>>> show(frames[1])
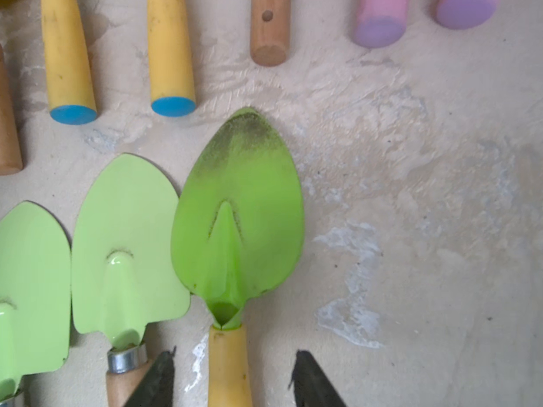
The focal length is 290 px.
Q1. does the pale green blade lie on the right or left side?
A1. left

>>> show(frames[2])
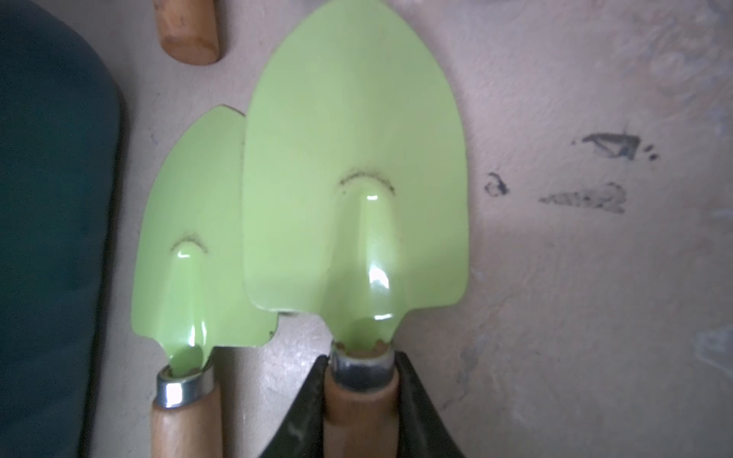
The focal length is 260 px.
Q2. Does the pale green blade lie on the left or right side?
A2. left

